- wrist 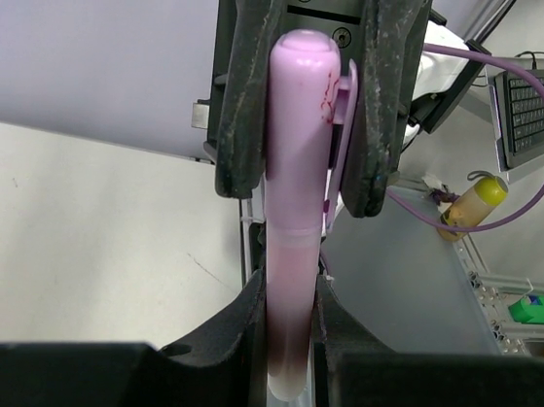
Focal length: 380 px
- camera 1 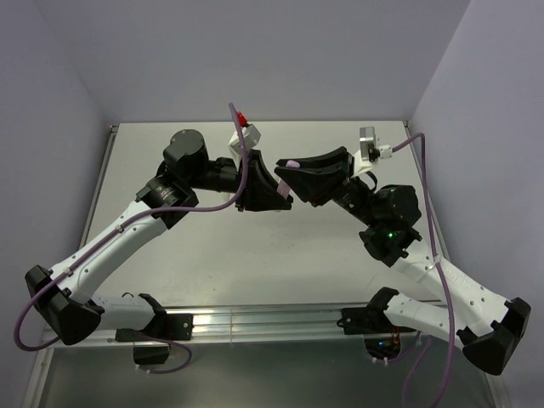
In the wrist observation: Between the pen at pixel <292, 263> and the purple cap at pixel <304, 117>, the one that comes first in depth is the purple cap.
